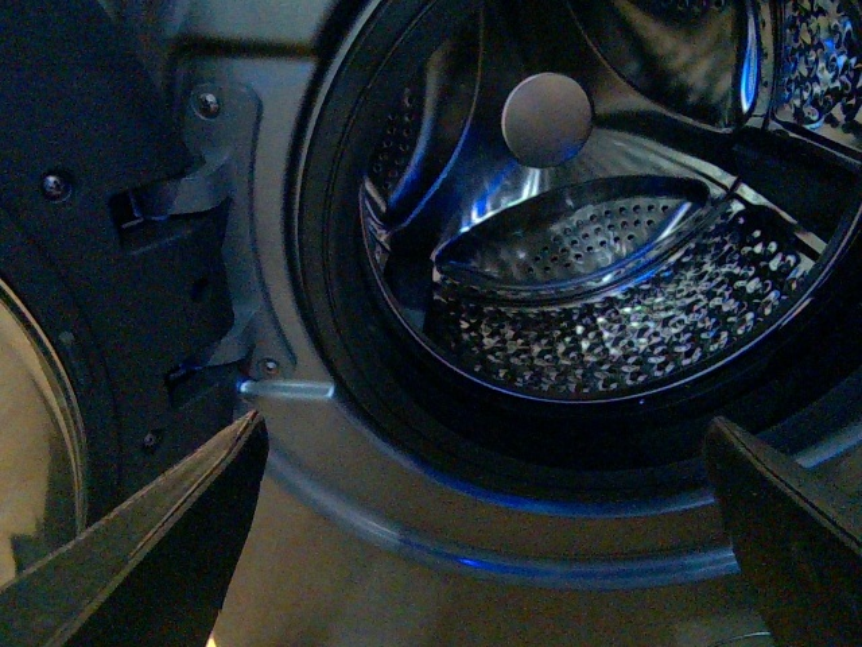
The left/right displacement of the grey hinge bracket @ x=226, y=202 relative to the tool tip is 11 centimetres to the left.
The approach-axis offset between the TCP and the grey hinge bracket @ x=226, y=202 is 17 centimetres.
